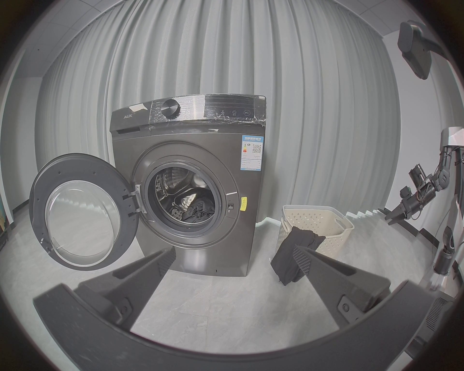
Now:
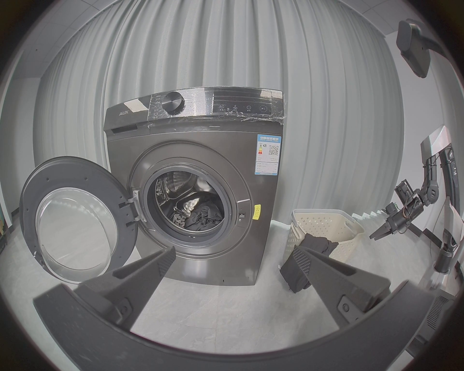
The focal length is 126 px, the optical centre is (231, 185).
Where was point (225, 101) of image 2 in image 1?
[214, 107]
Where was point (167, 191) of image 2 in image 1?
[166, 187]
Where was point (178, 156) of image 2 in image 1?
[175, 154]
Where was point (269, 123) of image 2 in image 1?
[252, 125]
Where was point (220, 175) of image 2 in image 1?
[211, 170]
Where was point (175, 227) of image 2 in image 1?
[173, 219]
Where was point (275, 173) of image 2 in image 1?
[259, 169]
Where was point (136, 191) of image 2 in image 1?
[138, 185]
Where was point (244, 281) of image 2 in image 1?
[237, 273]
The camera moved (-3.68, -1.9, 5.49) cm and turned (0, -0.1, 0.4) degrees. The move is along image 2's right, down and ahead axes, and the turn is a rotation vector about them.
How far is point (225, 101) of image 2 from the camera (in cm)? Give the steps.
Same point in image 1: (214, 107)
Lens distortion: too large to triangulate
Depth ≈ 29.2 cm
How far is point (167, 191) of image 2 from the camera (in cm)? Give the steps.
Same point in image 1: (166, 187)
Lens distortion: too large to triangulate
Depth ≈ 72.9 cm
